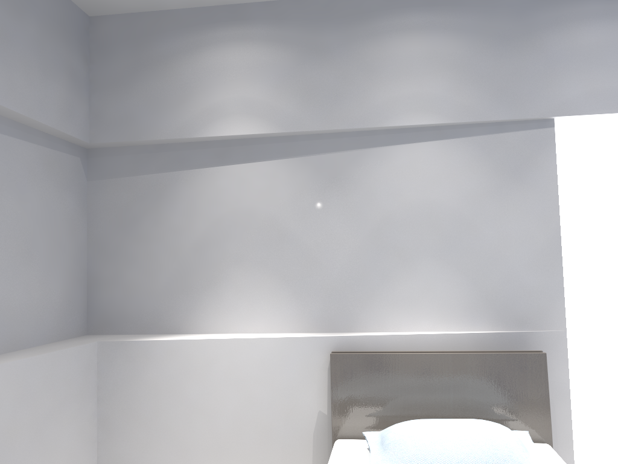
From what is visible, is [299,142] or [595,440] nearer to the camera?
[299,142]

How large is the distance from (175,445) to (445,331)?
1.52 meters

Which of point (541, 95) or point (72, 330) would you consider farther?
point (72, 330)

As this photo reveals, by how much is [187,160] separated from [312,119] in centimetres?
77

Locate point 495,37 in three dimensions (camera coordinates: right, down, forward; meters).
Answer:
(0.99, -1.03, 2.84)

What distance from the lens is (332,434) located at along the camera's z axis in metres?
2.64

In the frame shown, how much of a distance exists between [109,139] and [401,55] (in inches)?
67.0

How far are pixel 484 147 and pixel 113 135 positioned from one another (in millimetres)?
2060

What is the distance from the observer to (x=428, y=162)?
9.47ft

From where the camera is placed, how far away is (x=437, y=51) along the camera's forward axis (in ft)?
9.41

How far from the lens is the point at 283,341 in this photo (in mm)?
2776

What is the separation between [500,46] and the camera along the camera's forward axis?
2.83 m

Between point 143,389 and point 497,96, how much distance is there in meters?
2.40

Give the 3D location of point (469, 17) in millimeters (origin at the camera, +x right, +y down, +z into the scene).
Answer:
(859, -1142, 2858)

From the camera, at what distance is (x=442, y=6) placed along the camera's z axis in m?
2.88

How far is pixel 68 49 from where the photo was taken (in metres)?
2.89

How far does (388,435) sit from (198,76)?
83.5 inches

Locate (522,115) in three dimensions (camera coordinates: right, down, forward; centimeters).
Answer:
(112, -61, 279)

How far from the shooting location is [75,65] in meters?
2.95

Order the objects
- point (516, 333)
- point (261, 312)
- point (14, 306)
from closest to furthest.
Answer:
point (14, 306), point (516, 333), point (261, 312)

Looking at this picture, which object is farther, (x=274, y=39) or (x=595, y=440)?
(x=595, y=440)

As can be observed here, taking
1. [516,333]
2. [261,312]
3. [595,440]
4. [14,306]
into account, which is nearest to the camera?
[14,306]

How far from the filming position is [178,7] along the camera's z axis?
3044 millimetres
